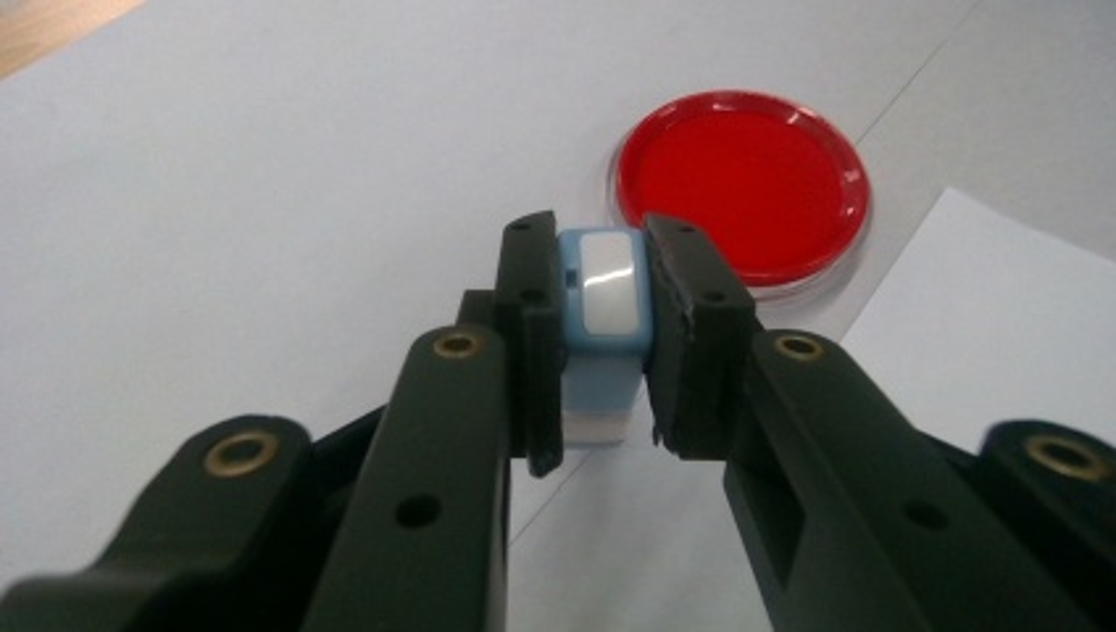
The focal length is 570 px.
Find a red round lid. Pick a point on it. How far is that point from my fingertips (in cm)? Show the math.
Where the fingertips would meet: pixel (583, 291), depth ≈ 10.8 cm
Red round lid: pixel (738, 164), depth ≈ 18.1 cm
Forward = object depth − fingertip depth = 18.1 − 10.8 = 7.3 cm
Right of the fingertips ≈ 5.2 cm
Down from the fingertips ≈ -4.3 cm
Distance = √(forward² + right² + down²) = √(7.3² + 5.2² + (-4.3)²) = 9.9 cm
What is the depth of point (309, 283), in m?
0.18
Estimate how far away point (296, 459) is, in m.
0.06
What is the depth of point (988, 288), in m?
0.17
